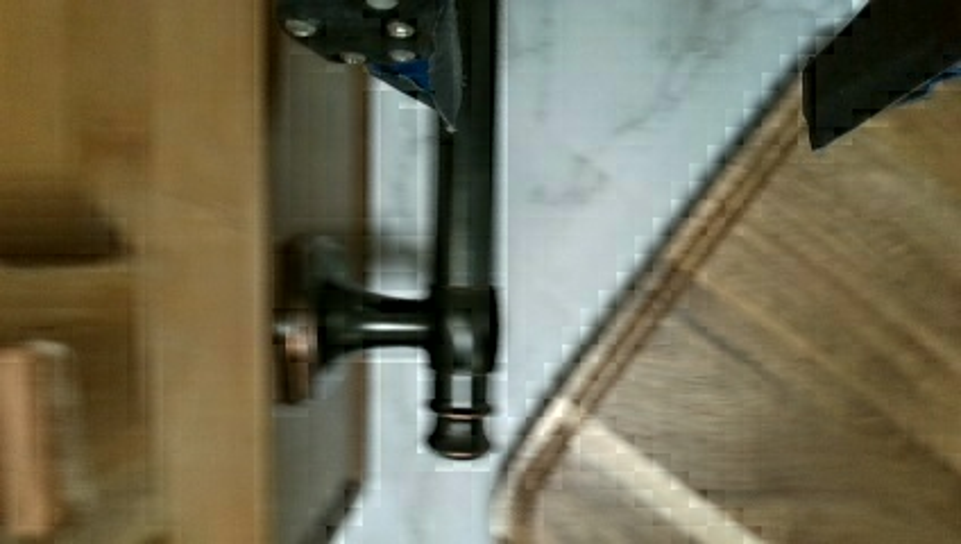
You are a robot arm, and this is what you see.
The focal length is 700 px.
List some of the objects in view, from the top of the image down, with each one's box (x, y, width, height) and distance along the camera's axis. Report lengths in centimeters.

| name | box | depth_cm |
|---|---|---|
| wooden drawer | [0, 0, 365, 544] | 17.6 |
| wooden cutting board | [494, 86, 467, 458] | 28.3 |

